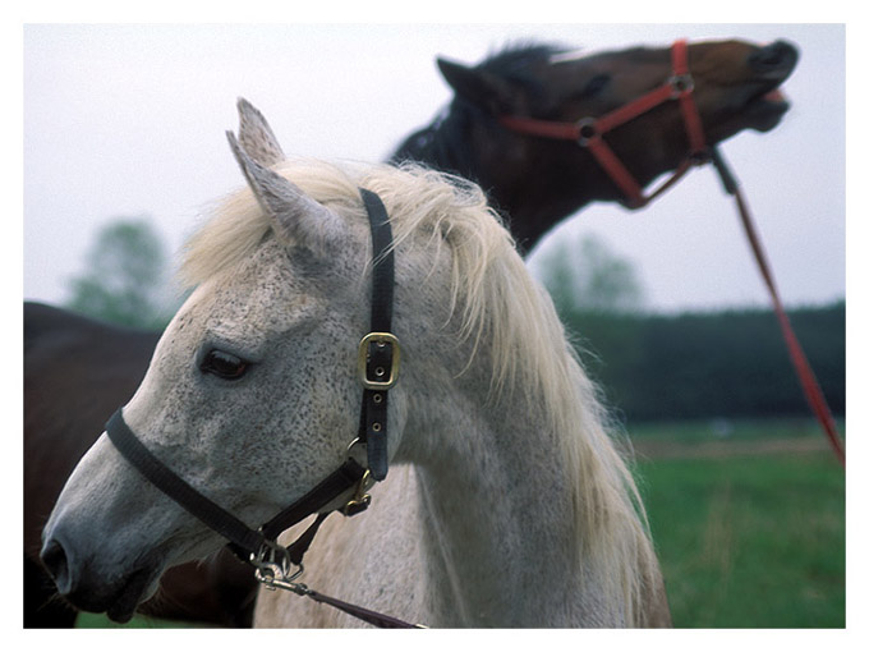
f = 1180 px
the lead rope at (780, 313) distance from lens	1.81 metres
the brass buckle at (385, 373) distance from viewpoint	1.34 metres
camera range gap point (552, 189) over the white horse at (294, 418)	0.75 metres
